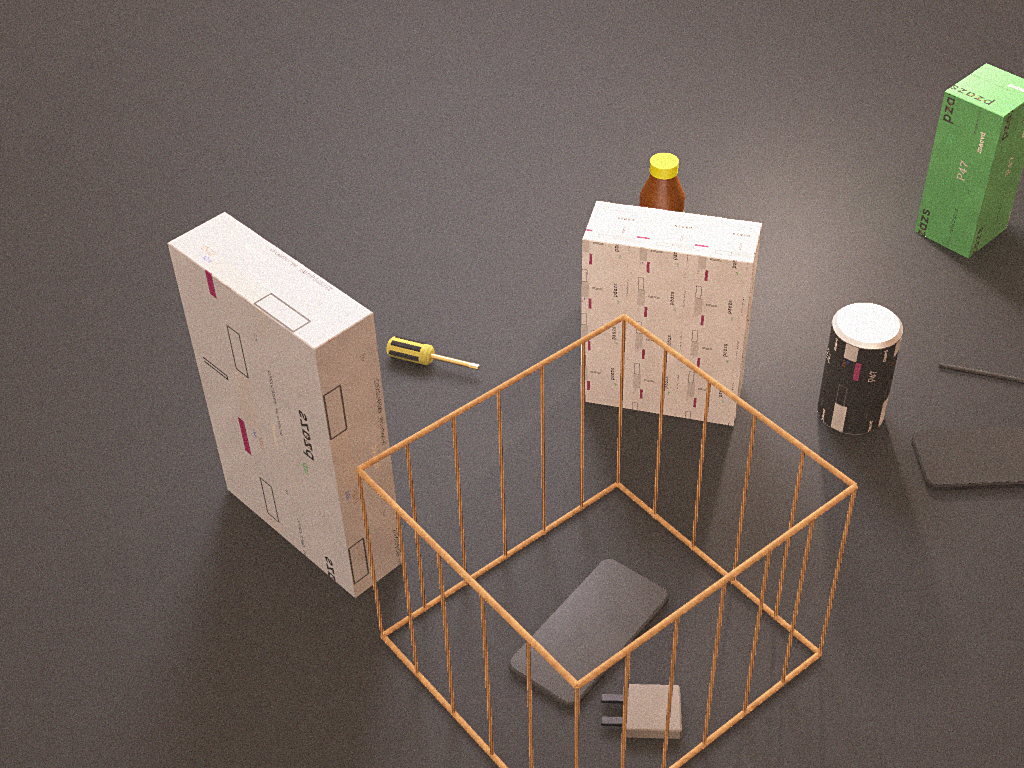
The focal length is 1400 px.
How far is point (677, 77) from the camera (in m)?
1.881
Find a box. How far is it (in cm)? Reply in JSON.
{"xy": [672, 299], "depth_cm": 131.3}
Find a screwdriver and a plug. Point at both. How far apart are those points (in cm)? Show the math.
Screwdriver: pixel (419, 353), depth ~ 146.6 cm
Plug: pixel (647, 711), depth ~ 115.1 cm
Difference across the image ~ 36.5 cm
Depth difference = 146.6 - 115.1 = 31.5 cm
Total distance = sqrt(difference across the image**2 + depth difference**2) = sqrt(36.5**2 + 31.5**2) = 48.2 cm
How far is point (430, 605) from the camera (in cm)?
124.5
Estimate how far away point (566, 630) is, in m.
1.218
